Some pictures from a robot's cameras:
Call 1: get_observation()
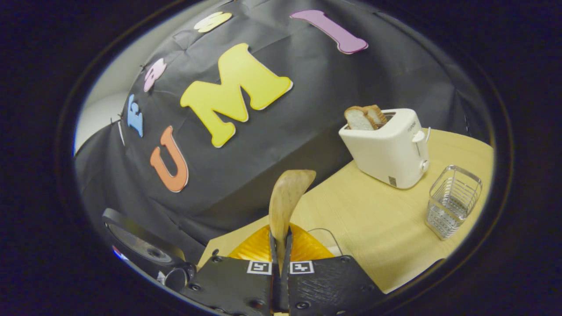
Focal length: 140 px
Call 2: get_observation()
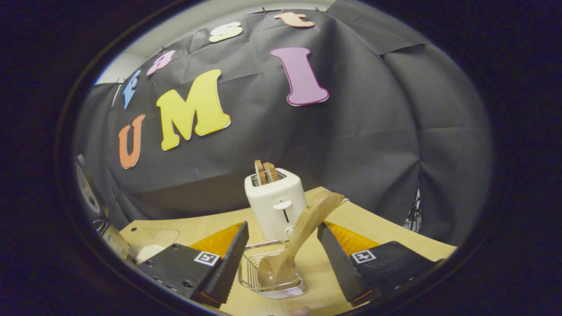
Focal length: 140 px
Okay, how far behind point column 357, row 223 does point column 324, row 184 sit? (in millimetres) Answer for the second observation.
About 288 mm
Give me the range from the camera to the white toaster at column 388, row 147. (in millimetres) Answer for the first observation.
About 219 mm
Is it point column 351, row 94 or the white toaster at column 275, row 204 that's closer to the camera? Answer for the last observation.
The white toaster at column 275, row 204
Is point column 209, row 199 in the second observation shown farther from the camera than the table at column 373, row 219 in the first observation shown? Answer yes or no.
Yes
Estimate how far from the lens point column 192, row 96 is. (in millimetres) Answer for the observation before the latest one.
About 417 mm
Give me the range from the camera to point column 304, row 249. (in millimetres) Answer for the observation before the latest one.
About 91 mm
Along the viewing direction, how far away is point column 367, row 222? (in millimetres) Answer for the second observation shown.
About 268 mm
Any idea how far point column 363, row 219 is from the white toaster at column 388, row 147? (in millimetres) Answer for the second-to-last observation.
About 185 mm
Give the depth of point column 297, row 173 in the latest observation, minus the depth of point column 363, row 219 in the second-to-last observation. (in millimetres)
266 mm
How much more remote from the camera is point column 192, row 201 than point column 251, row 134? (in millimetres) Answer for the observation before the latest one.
About 173 mm
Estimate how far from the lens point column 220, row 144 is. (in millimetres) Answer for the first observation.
About 494 mm
